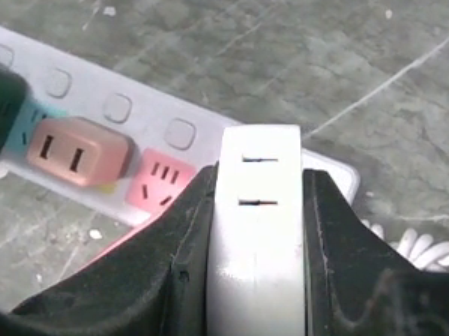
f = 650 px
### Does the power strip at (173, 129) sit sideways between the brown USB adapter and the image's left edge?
No.

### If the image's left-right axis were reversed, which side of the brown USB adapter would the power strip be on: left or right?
Left.

